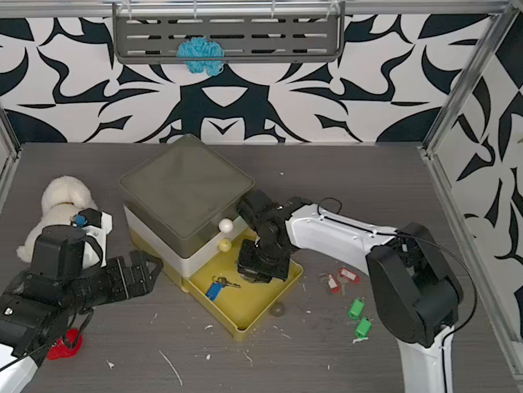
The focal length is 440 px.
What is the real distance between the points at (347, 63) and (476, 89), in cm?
32.5
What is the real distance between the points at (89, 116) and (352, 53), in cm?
68.5
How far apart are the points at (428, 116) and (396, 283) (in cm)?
81.8
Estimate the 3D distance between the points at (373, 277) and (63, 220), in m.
0.645
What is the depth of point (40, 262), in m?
0.549
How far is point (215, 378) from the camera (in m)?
0.845
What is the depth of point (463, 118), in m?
1.144
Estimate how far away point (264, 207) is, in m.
0.804
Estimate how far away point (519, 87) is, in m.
0.940
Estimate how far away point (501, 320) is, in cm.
95.9
